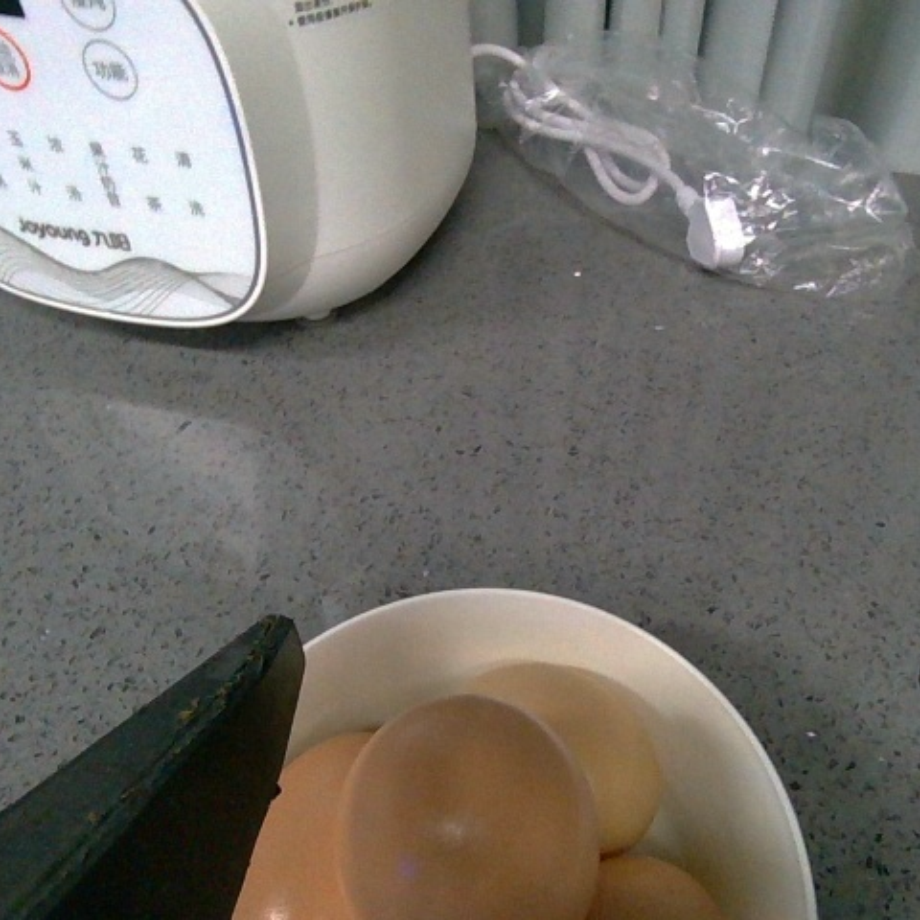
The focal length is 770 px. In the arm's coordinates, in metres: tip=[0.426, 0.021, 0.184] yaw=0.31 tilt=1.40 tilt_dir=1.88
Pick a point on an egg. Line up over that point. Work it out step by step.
Egg: at (466, 823)
Going straight down, the gripper lands at: (588, 753)
Gap right in the image ≈ -0.018 m
Gap up in the image ≈ -0.012 m
Image right, in the arm's axes = (cos(yaw), sin(yaw)) = (cos(0.31), sin(0.31)) = (0.952, 0.305)
Image up, in the arm's axes = (-sin(yaw), cos(yaw)) = (-0.305, 0.952)
Move = gap right × image right + gap up × image up = -0.018 × (0.952, 0.305) + (-0.012) × (-0.305, 0.952) = (-0.013, -0.017) m
Goal = tip + move = (0.426, 0.021) + (-0.013, -0.017) = (0.413, 0.004) m
Distance to move = √((-0.013)² + (-0.017)²) = 0.021 m
Already lined up (within 0.02 m)? 0.021 ≥ 0.02, so no
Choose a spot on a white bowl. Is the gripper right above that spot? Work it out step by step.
White bowl: at (725, 823)
Going straight down, the gripper lands at: (588, 753)
Gap right in the image ≈ 0.030 m
Gap up in the image ≈ 0.008 m (measured in the arm's xy plane; from this camera angle, the point appears below the landing spot)
Image right, in the arm's axes = (cos(yaw), sin(yaw)) = (cos(0.31), sin(0.31)) = (0.952, 0.305)
Image up, in the arm's axes = (-sin(yaw), cos(yaw)) = (-0.305, 0.952)
Move = gap right × image right + gap up × image up = 0.030 × (0.952, 0.305) + 0.008 × (-0.305, 0.952) = (0.026, 0.017) m
Goal = tip + move = (0.426, 0.021) + (0.026, 0.017) = (0.452, 0.038) m
Distance to move = √(0.026² + 0.017²) = 0.031 m
Lined up (within 0.02 m)? 0.031 ≥ 0.02, so no
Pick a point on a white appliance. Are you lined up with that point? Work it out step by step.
White appliance: at (142, 161)
Going straight down, the gripper lands at: (588, 753)
Gap right in the image ≈ -0.138 m
Gap up in the image ≈ 0.190 m
Image right, in the arm's axes = (cos(yaw), sin(yaw)) = (cos(0.31), sin(0.31)) = (0.952, 0.305)
Image up, in the arm's axes = (-sin(yaw), cos(yaw)) = (-0.305, 0.952)
Move = gap right × image right + gap up × image up = -0.138 × (0.952, 0.305) + 0.190 × (-0.305, 0.952) = (-0.189, 0.139) m
Goal = tip + move = (0.426, 0.021) + (-0.189, 0.139) = (0.237, 0.160) m
Distance to move = √((-0.189)² + 0.139²) = 0.235 m
Lined up (within 0.02 m)? 0.235 ≥ 0.02, so no
